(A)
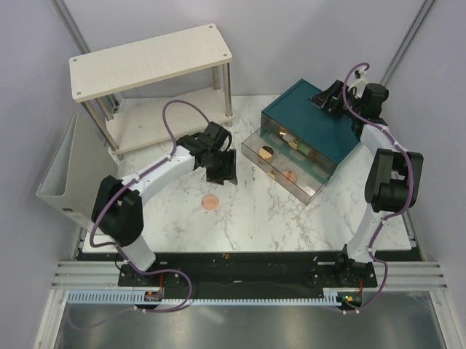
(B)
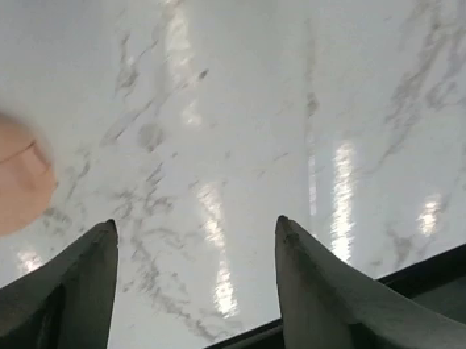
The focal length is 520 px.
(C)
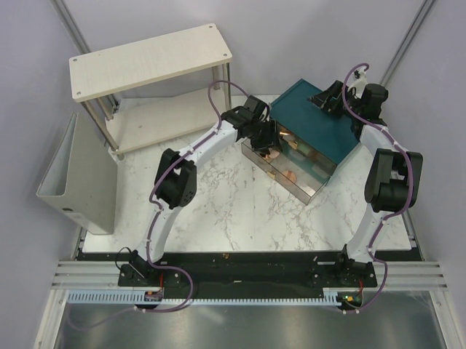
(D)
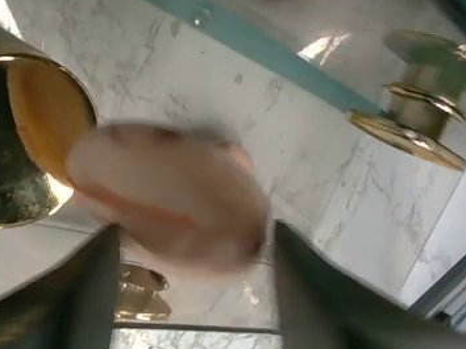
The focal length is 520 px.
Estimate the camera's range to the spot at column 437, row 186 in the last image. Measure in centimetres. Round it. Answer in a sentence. The spot at column 437, row 186 in the last image lies at roughly 45 centimeters from the camera.
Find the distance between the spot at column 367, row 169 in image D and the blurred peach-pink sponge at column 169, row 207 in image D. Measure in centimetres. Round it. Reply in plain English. Straight-line distance, the spot at column 367, row 169 in image D to the blurred peach-pink sponge at column 169, row 207 in image D: 26 centimeters.
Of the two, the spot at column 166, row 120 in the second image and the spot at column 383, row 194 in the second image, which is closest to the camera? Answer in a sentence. Between the spot at column 166, row 120 in the second image and the spot at column 383, row 194 in the second image, the one closer to the camera is the spot at column 166, row 120 in the second image.
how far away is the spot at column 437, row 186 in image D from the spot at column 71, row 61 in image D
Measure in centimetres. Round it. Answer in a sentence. From the spot at column 71, row 61 in image D to the spot at column 437, row 186 in image D it is 34 centimeters.
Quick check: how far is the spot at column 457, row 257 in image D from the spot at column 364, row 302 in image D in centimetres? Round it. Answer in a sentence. The estimated distance from the spot at column 364, row 302 in image D to the spot at column 457, row 257 in image D is 49 centimeters.
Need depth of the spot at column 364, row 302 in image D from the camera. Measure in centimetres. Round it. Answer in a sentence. The spot at column 364, row 302 in image D sits 9 centimeters from the camera.
